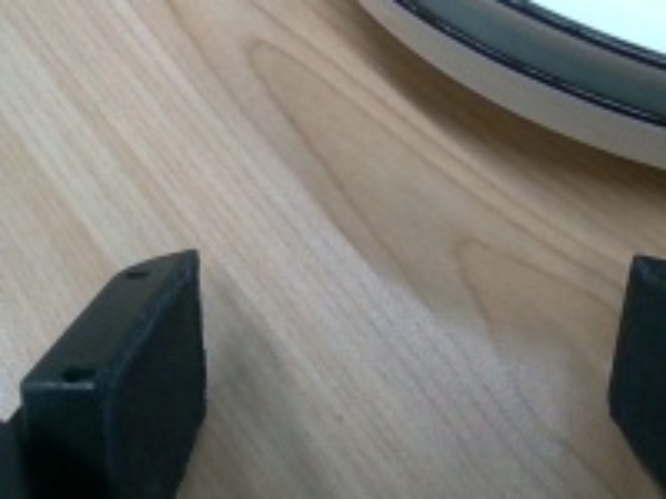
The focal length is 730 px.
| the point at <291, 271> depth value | 4.6 inches |
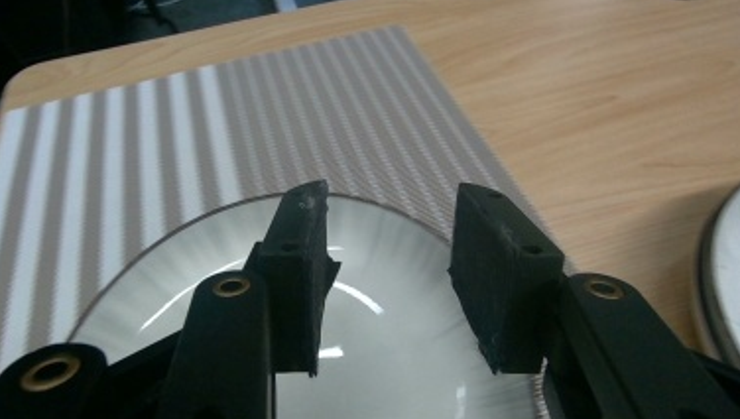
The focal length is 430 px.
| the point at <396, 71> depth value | 12.3 inches |
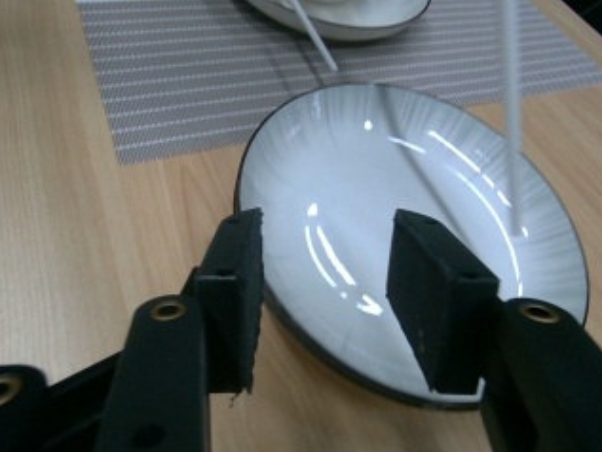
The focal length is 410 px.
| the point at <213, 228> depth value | 8.5 inches |
